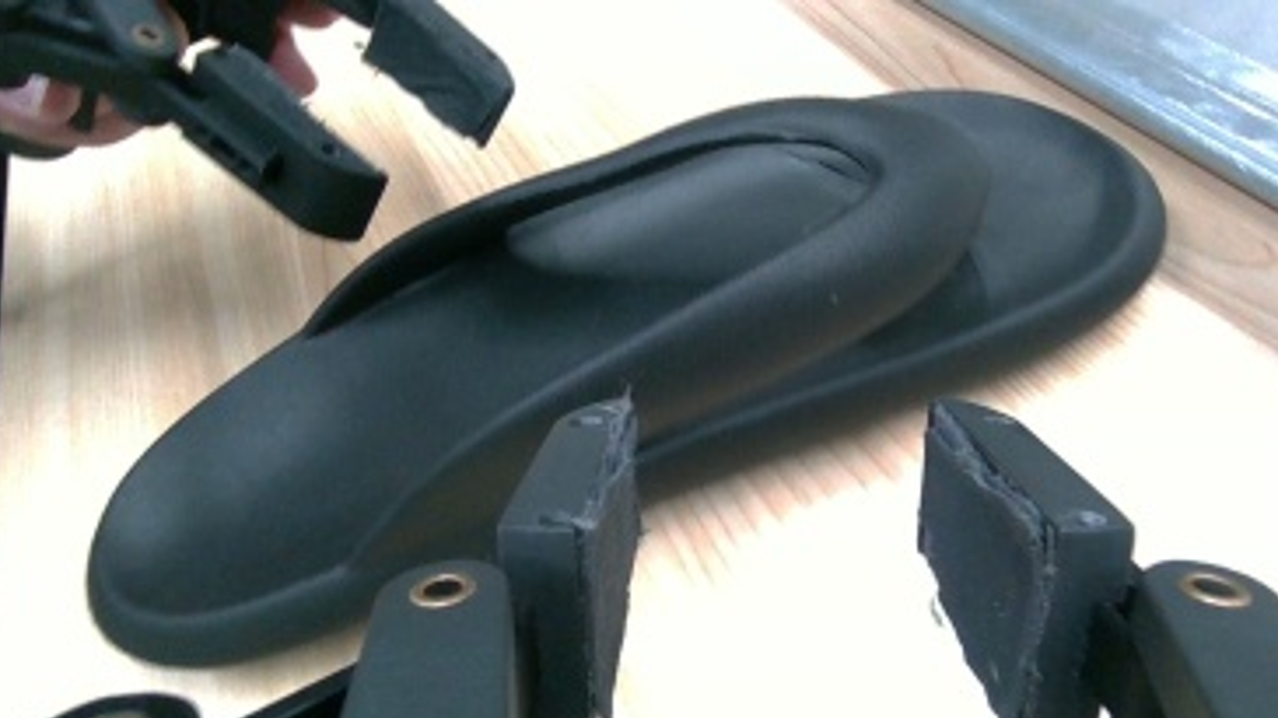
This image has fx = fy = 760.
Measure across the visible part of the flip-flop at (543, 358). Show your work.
Real span ≈ 28.2 cm
Edge pixels: (94, 539), (1099, 136)
Apparent span = sqrt((1099 - 94)^2 + (539 - 136)^2) = 1083 px
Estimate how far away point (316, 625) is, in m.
0.168
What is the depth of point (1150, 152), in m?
0.228
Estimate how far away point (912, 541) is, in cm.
17.5
